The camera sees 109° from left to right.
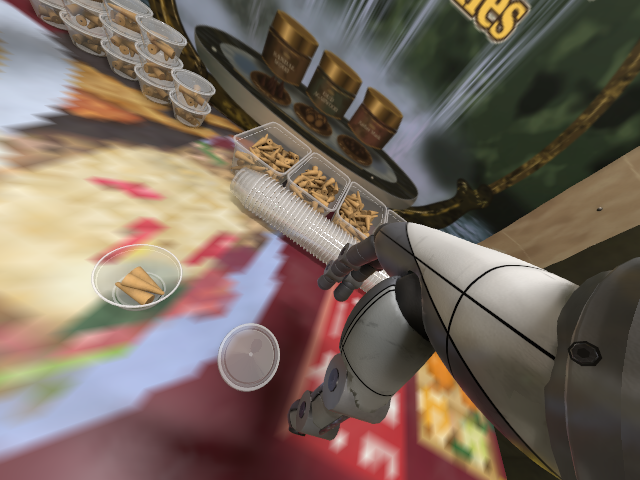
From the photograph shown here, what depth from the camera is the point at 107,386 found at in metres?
0.181

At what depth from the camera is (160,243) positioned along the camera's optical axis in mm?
270

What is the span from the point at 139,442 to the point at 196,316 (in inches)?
3.96

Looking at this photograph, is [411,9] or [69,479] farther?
[411,9]

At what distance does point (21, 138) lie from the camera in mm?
259

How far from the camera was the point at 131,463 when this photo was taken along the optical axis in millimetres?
165

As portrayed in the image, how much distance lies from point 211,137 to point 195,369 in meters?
0.401

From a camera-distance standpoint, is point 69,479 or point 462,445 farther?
point 462,445

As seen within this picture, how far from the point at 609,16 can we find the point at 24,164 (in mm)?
723

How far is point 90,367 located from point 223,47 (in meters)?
0.539

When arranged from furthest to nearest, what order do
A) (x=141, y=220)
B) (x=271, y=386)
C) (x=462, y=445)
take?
(x=462, y=445)
(x=141, y=220)
(x=271, y=386)

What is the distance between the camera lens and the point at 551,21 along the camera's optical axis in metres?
0.311

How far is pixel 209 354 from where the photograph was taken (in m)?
0.229

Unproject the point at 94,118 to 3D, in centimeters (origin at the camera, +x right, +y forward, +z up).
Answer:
(-32.2, 32.6, 17.3)

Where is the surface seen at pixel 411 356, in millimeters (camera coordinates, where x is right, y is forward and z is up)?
(31, 78, -40)

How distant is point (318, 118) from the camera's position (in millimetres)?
466

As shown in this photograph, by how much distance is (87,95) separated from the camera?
0.345 m

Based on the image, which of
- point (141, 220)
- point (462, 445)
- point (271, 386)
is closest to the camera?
point (271, 386)

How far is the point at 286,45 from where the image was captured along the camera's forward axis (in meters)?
0.411

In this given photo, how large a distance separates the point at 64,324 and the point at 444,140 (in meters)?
0.563

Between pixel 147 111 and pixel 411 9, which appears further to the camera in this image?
pixel 147 111

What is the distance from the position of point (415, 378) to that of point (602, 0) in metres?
0.561

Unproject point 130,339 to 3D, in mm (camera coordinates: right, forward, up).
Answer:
(-170, 205, -89)
